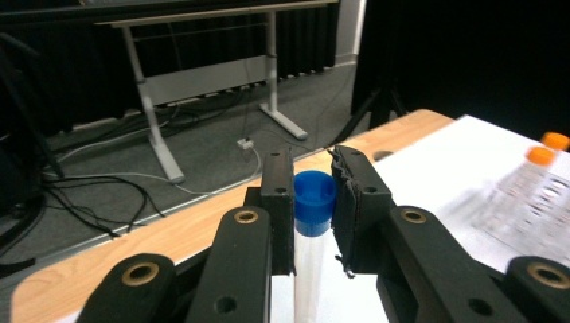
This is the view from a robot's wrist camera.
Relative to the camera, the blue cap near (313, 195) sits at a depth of 0.093m.
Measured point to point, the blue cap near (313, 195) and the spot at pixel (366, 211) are 0.022m apart.
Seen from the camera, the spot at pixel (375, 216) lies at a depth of 0.075m.
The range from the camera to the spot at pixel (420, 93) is 1.382m.
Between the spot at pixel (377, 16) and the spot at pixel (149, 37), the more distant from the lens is the spot at pixel (149, 37).
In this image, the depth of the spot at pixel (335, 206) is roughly 0.092m.
